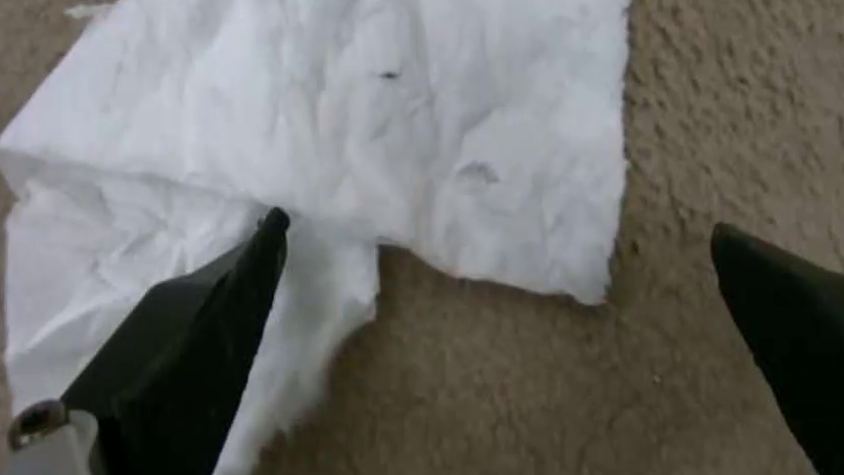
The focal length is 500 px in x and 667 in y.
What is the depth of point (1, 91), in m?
0.122
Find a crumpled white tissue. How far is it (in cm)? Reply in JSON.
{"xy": [383, 85], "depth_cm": 12.1}
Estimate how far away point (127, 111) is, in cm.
10.9
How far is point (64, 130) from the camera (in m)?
0.106
